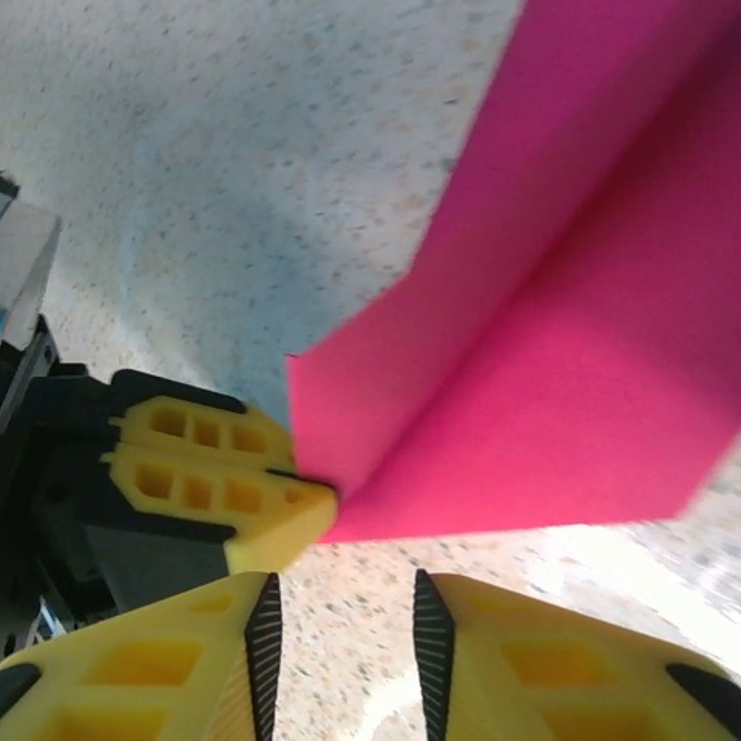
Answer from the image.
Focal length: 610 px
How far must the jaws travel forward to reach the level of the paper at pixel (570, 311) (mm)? The fingertips would draw even with the paper at pixel (570, 311) after a forward move of 69 mm.
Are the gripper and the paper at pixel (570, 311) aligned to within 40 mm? no
